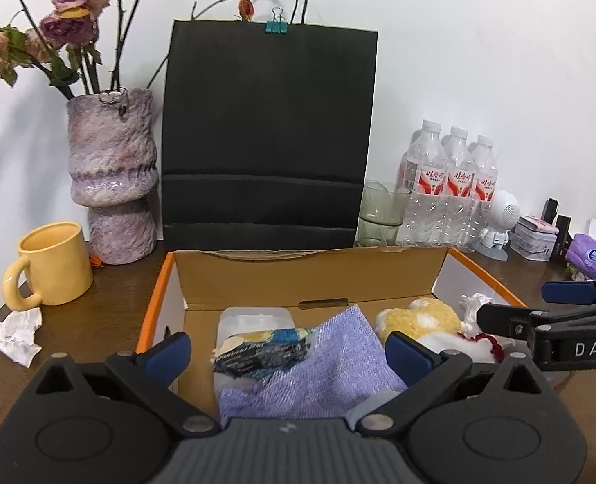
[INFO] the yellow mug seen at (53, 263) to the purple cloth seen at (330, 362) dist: 313 mm
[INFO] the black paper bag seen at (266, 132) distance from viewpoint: 343 mm
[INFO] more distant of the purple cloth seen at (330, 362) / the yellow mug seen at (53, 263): the yellow mug
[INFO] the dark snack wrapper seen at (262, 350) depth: 162 mm
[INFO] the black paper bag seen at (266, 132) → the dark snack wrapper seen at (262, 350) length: 262 mm
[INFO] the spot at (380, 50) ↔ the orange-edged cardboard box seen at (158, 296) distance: 468 mm
